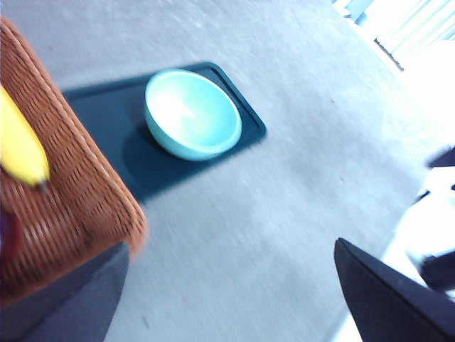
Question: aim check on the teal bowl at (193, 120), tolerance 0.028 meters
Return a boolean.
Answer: false

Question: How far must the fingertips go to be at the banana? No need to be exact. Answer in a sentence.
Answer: The banana lies roughly 0.24 meters from the fingertips.

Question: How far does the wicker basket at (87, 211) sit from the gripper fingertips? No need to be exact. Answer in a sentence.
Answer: From the end effector fingertips to the wicker basket it is 0.23 meters.

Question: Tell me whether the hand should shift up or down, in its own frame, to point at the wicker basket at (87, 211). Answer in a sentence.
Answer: For pointing at the wicker basket at (87, 211), the required vertical shift in the gripper's frame is down.

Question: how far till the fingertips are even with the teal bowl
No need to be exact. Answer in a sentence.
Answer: Only counting the approach direction, the teal bowl is forward of the fingertip plane by 0.34 meters.

